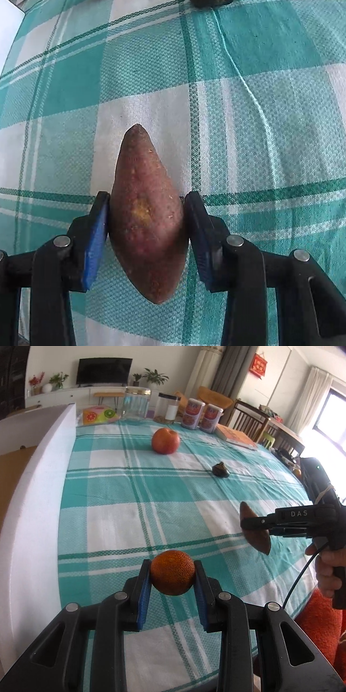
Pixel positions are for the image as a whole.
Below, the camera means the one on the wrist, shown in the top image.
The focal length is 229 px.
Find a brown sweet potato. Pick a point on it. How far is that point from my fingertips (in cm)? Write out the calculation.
Where the fingertips would meet: at (149, 202), depth ≈ 12.9 cm
Brown sweet potato: at (148, 230), depth ≈ 9.2 cm
Ahead = object depth - fingertip depth = 9.2 - 12.9 = -3.7 cm
Right of the fingertips ≈ -0.1 cm
Down from the fingertips ≈ 0.2 cm
Distance = sqrt(ahead^2 + right^2 + down^2) = sqrt((-3.7)^2 + (-0.1)^2 + 0.2^2) = 3.7 cm
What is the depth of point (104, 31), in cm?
21.9
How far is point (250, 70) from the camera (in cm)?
13.9
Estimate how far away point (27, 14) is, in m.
0.358
